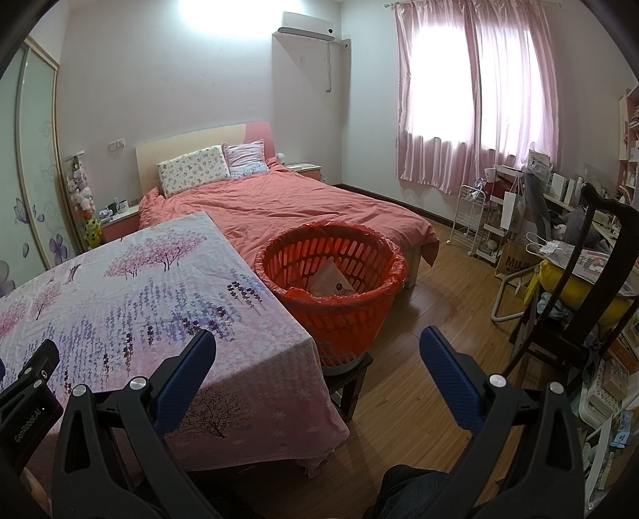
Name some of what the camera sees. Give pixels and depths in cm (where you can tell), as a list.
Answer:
- orange plastic basket [339, 296]
- salmon cover [304, 208]: 140.1 cm
- wooden floor [431, 319]: 123.2 cm
- dark wooden chair [590, 304]

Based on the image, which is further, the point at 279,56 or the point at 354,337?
the point at 279,56

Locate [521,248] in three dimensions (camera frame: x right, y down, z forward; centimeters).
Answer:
(144.9, -8.4, 132.7)

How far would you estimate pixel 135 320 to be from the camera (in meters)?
0.278

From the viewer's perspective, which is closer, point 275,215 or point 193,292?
point 193,292

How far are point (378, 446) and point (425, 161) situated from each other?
2515 millimetres

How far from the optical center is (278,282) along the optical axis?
509 millimetres

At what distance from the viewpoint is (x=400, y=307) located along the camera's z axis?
1.326m

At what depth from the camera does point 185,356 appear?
0.258 ft

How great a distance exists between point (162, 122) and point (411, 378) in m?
2.761

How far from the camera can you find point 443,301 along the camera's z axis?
1359 millimetres

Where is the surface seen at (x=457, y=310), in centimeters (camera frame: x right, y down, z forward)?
(81.8, 30.0, 127.6)

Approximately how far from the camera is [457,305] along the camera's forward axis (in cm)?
131.6

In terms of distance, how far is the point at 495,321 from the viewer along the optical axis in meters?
1.147

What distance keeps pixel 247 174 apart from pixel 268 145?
515 millimetres

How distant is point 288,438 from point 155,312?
0.893ft

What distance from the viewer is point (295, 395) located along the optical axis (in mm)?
272

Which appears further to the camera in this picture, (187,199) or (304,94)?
(304,94)
